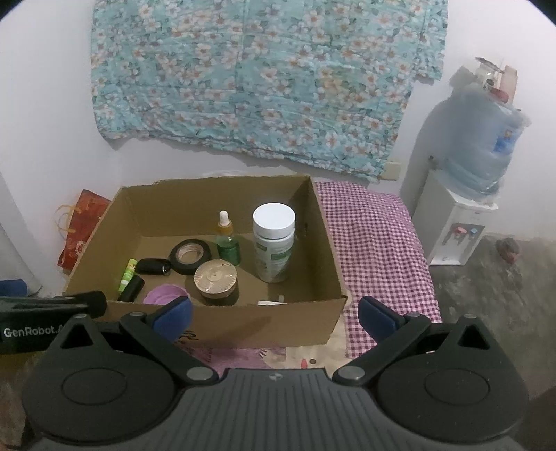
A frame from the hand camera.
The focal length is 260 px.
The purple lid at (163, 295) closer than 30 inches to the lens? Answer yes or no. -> yes
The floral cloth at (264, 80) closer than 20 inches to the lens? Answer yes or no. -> no
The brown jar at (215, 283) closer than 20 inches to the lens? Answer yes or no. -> yes
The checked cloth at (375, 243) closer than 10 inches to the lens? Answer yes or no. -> no
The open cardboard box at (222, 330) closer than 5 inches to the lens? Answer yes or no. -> no
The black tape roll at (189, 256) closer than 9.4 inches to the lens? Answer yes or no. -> no
